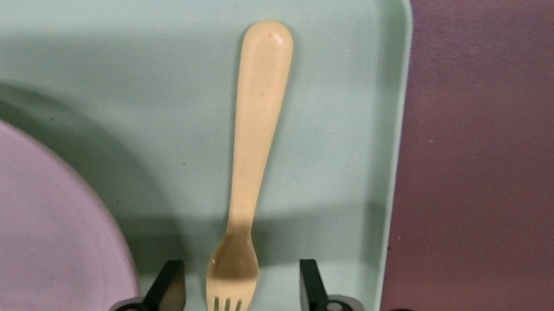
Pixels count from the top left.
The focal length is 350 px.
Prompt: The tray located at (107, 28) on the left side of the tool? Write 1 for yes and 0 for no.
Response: 1

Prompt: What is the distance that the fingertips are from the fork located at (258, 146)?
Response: about 2.4 inches

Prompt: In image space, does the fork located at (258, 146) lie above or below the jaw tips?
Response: above

